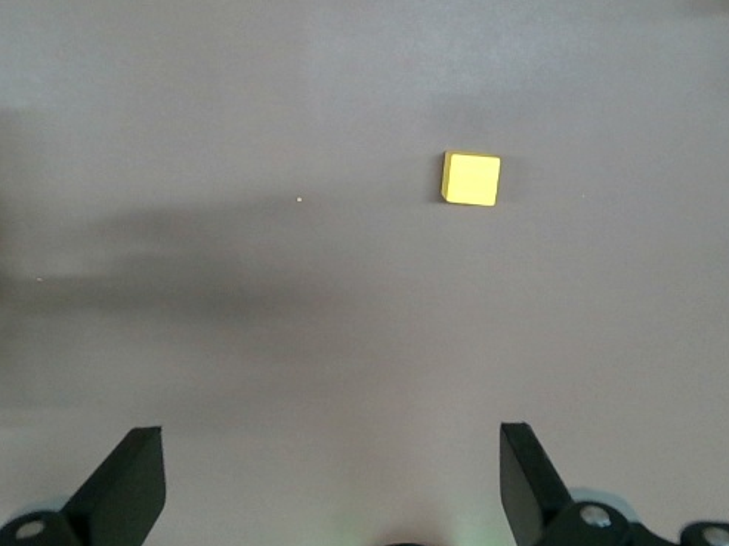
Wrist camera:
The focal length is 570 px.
Aligning the TCP with the block requires a shift to the right.
Projected onto the approach axis, the distance from the fingertips to the block comes to 16.7 inches.
In the gripper frame, the block's up/down displacement from the approach line is 2.3 inches up.
